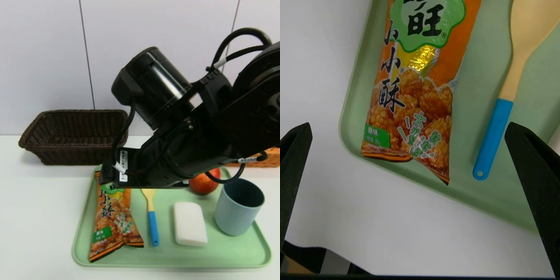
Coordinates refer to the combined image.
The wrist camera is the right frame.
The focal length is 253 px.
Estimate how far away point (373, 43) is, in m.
0.274
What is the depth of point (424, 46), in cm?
20.3
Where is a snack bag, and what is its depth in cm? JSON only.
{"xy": [413, 96], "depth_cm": 21.1}
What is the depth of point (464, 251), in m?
0.269
